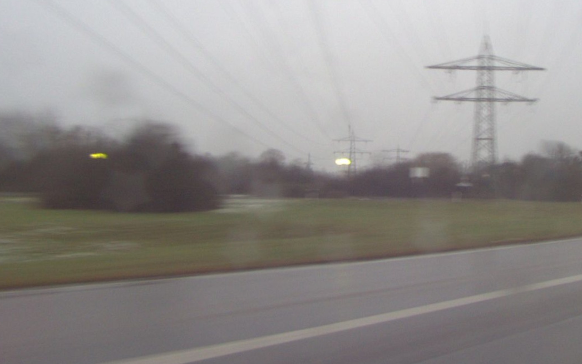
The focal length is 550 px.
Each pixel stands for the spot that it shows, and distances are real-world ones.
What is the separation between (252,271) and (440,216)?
2872cm

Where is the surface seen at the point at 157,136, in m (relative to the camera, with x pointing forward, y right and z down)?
(39.87, -9.10, -3.06)

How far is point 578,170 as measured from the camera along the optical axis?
7322 cm

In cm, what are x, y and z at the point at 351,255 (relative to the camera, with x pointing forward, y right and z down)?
(1263, 141, 163)

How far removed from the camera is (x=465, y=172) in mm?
63963

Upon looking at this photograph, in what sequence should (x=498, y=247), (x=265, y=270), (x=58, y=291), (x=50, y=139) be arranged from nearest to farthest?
(x=58, y=291) → (x=265, y=270) → (x=498, y=247) → (x=50, y=139)

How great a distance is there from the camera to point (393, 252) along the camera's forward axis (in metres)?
12.9

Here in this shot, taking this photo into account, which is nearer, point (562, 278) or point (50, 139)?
point (562, 278)

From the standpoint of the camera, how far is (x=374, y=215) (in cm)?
3829

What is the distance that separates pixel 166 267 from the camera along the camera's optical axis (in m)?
11.2

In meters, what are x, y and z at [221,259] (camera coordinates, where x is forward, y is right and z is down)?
(12.45, -1.49, 1.64)

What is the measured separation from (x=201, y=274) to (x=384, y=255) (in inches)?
167

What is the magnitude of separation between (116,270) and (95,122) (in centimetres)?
3568

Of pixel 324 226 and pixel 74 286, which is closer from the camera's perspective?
pixel 74 286

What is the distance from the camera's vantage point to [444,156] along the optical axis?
2703 inches

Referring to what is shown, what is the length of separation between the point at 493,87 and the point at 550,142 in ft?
178

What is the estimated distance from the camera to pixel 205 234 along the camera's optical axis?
32110 millimetres

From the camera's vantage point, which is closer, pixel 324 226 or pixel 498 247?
pixel 498 247

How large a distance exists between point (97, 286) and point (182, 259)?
3.09 m

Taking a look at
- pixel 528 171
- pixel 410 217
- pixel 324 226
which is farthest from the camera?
pixel 528 171

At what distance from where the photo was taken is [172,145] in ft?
127

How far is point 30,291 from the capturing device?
9177 millimetres

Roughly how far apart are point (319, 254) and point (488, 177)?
65508 millimetres
